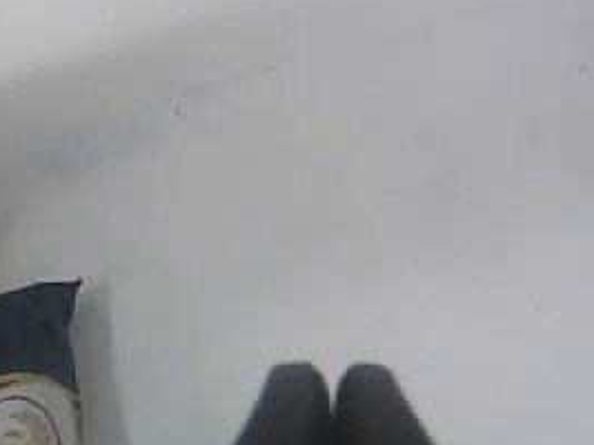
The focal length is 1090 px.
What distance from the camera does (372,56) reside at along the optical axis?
0.468 metres

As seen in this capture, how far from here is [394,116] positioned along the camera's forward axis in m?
0.432

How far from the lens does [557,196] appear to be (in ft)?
1.226

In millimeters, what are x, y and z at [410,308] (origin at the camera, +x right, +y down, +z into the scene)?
(36, 27, 353)

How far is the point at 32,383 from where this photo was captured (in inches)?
13.26

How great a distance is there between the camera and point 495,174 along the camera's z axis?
0.391 metres

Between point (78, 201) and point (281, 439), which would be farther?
point (78, 201)

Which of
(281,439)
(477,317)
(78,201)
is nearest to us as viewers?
(281,439)

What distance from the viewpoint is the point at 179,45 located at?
0.518 m

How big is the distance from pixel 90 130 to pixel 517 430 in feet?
0.817

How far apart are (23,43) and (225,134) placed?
16.5 cm

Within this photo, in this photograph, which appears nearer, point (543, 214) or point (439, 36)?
point (543, 214)

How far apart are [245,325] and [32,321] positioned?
7.0 cm

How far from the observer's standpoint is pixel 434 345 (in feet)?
1.112

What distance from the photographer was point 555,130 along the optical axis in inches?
15.74

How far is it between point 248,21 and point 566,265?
0.754 ft

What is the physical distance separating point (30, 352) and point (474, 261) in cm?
14.5

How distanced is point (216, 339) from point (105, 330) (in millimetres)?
43

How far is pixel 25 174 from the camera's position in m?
0.467

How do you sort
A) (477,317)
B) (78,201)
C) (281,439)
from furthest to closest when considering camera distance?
(78,201) > (477,317) > (281,439)

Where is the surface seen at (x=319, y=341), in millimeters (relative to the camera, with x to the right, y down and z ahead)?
(7, 38, 352)

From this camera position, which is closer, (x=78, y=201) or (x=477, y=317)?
(x=477, y=317)

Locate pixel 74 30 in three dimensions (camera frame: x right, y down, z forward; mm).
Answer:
(-114, -98, 557)
